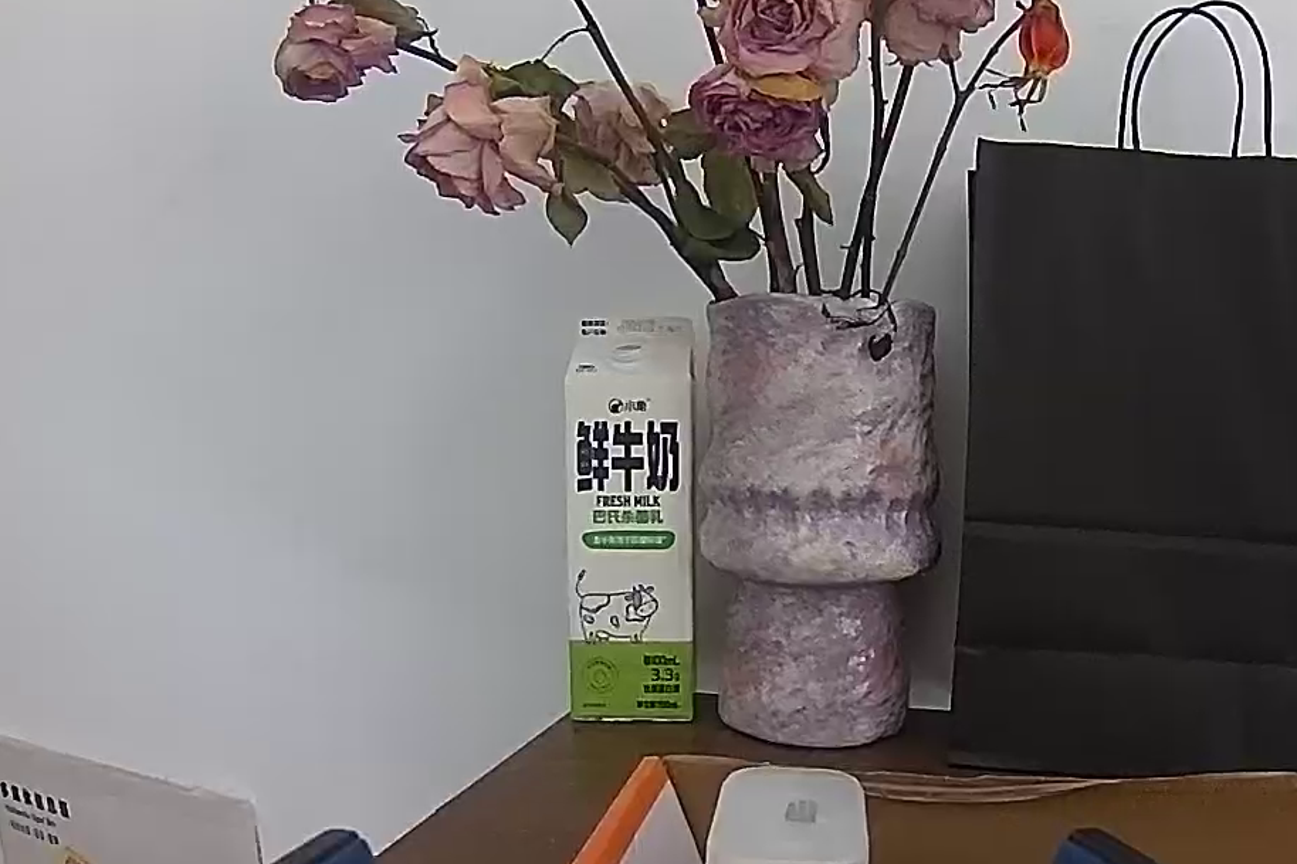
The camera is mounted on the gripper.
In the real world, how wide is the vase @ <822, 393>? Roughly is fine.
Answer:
126 mm
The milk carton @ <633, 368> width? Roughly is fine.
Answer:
71 mm
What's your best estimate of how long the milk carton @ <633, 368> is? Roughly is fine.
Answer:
234 mm
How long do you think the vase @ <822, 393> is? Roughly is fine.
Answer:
242 mm
